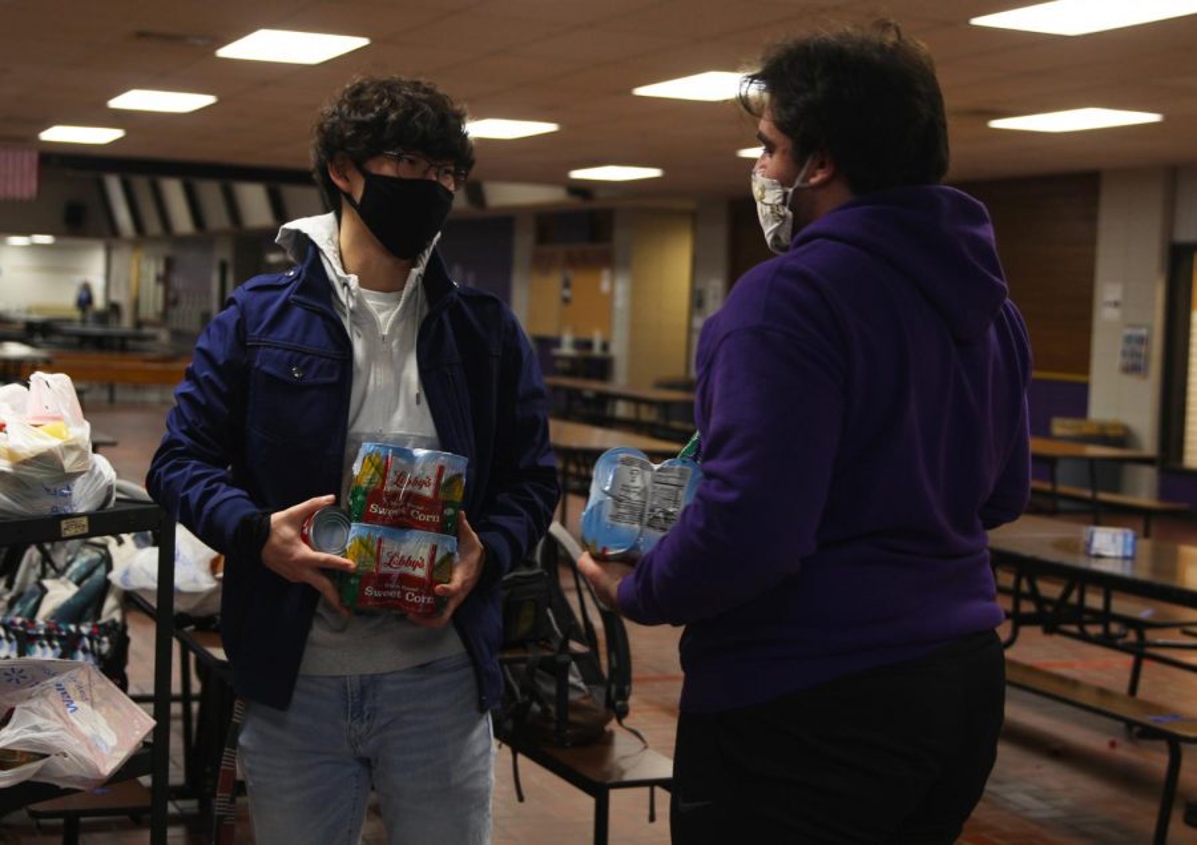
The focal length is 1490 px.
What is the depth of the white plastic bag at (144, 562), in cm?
374.6
